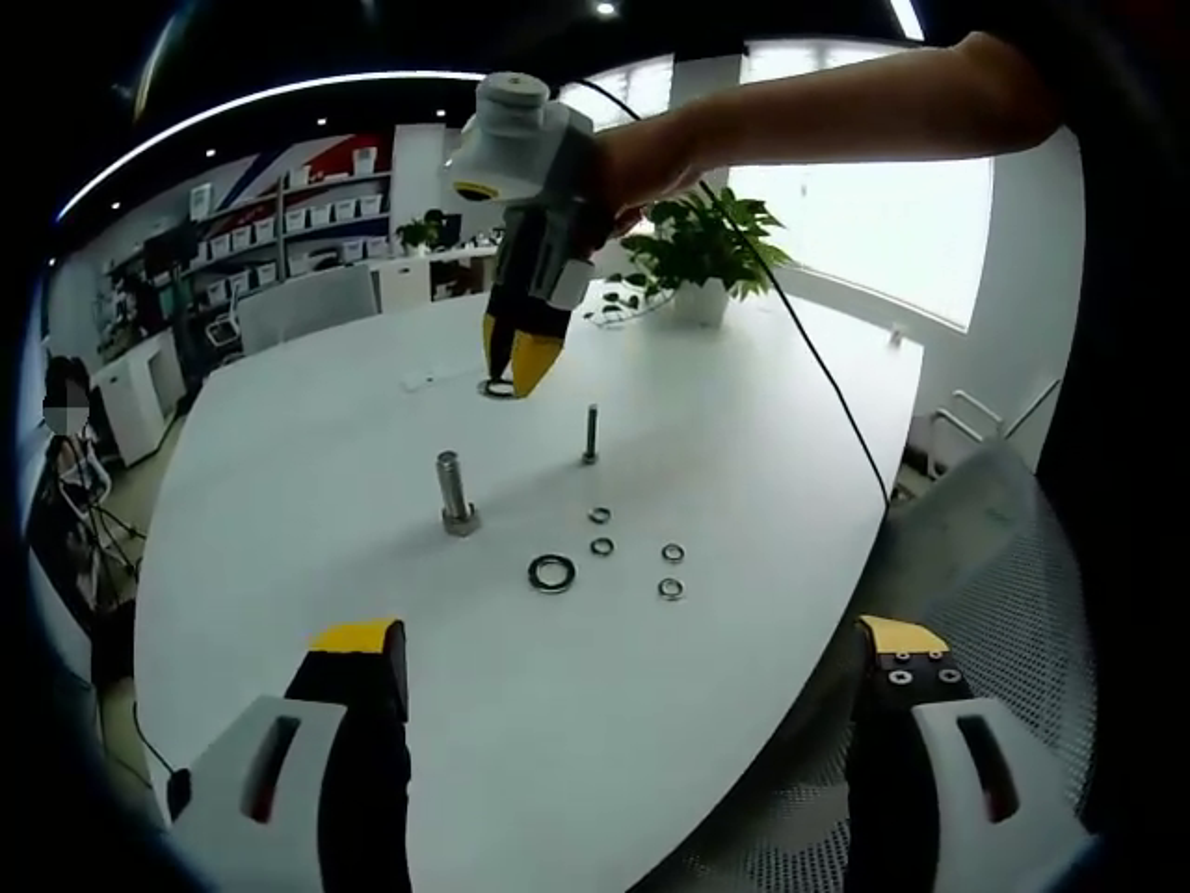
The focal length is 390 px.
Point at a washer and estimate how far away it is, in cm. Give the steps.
Position in the image: (551, 559)
Opposite edges: (528, 573), (575, 573)
Size in pixels = 575 − 528 = 47 px
Physical size ≈ 3.3 cm
Distance from the camera = focal length × physical size ÷ size in pixels = 390 × 3.3 ÷ 47 = 27.4 cm
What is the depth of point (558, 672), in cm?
20.4
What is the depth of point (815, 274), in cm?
200.3
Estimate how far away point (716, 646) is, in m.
0.23
